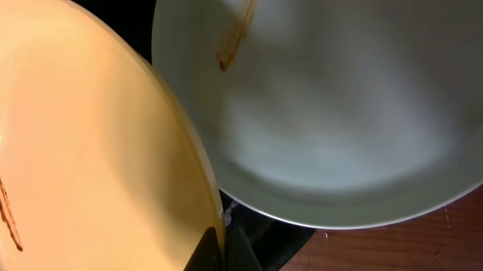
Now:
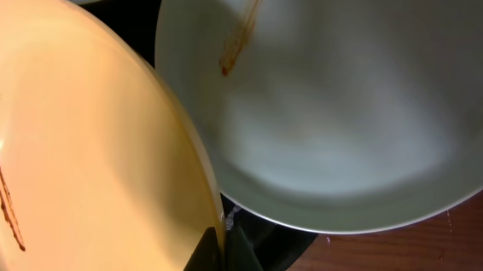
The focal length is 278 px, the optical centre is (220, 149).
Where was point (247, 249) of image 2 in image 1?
on the gripper
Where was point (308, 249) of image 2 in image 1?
[306, 244]
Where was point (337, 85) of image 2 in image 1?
[336, 80]
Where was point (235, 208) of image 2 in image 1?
[233, 203]
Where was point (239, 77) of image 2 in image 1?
[237, 72]
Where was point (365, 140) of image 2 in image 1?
[364, 135]
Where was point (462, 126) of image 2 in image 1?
[461, 121]
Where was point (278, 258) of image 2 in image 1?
[276, 254]
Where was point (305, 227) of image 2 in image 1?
[304, 223]
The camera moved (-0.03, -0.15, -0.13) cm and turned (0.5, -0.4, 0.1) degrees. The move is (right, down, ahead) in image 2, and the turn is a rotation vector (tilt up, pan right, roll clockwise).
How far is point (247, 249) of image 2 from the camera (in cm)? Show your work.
In image 1: it moves with the camera, so can't triangulate
Depth ≈ 7.8 cm
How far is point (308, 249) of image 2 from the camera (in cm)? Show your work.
In image 1: (306, 244)
Lens distortion: small
Without the rotation = (306, 244) rotated by (-0.5, 0.4, -0.1) degrees = (309, 247)
Parallax in y = 247 - 249 = -2 px, too small to triangulate
Depth ≈ 18.8 cm
